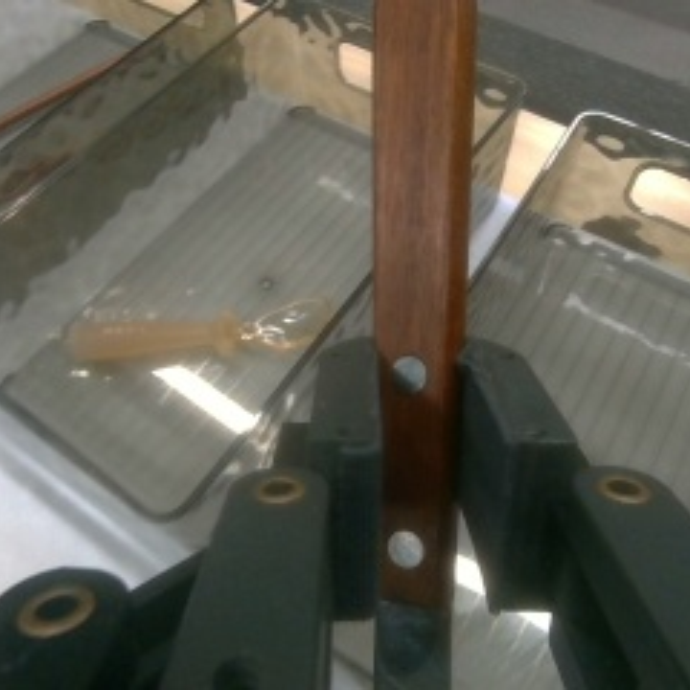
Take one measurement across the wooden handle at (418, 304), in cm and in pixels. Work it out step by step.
Physical size ≈ 1.2 cm
Endpoints: (375, 304), (464, 304)
Apparent size = 464 - 375 = 89 px
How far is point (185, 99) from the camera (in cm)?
34.1
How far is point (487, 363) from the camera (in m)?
0.086
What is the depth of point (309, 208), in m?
0.367
